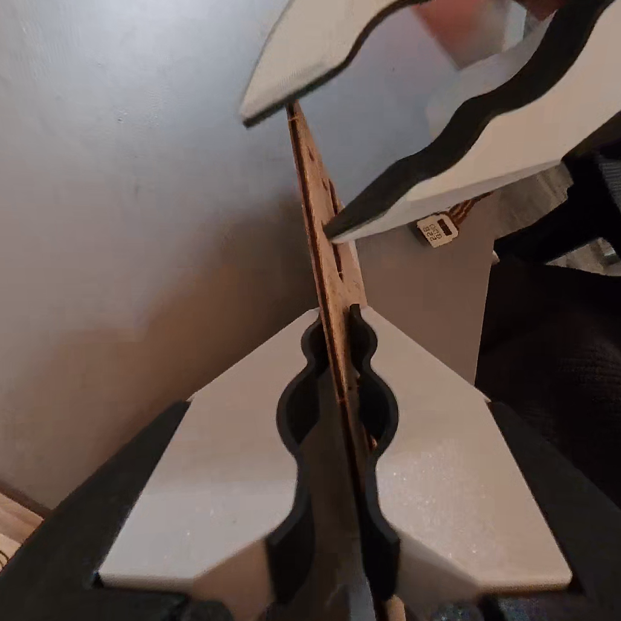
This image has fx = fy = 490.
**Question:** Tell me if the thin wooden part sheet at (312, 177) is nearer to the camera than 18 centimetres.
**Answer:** Yep.

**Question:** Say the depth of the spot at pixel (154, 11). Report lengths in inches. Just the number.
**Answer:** 7.3

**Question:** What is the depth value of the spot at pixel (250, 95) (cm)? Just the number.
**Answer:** 11.6

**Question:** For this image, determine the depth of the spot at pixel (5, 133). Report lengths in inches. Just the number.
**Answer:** 5.4

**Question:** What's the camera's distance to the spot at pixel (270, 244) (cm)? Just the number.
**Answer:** 18.8

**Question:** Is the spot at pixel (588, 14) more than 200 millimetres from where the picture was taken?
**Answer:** Nope.

